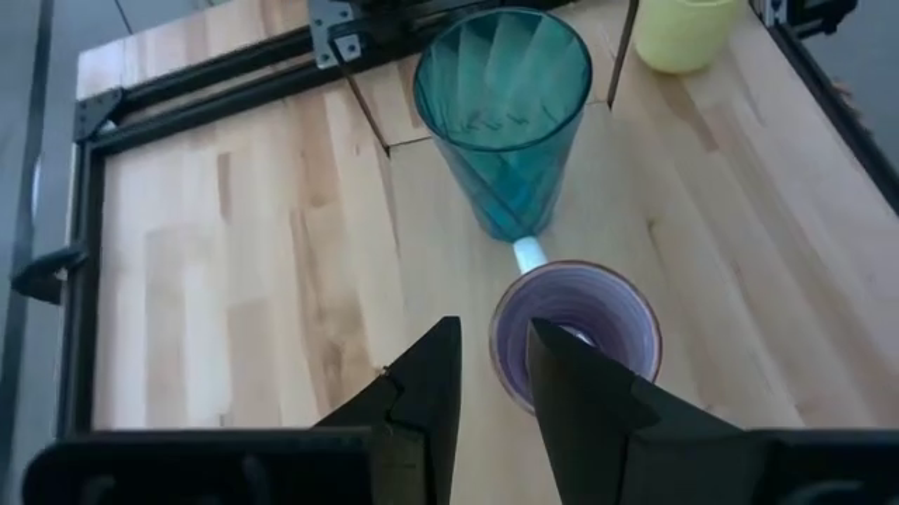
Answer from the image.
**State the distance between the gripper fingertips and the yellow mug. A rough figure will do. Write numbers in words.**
forty centimetres

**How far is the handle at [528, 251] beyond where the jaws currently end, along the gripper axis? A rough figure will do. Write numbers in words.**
sixteen centimetres

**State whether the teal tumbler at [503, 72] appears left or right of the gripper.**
right

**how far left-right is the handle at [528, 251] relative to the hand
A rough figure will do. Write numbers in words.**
right: three centimetres

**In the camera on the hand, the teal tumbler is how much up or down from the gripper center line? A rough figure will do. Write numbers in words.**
up: seven centimetres

